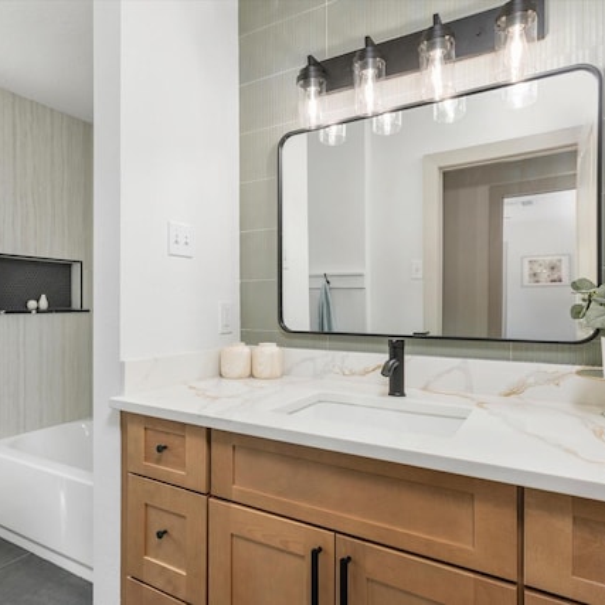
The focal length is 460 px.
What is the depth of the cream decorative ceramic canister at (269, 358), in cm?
164.6
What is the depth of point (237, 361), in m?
1.645
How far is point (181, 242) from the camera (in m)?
1.576
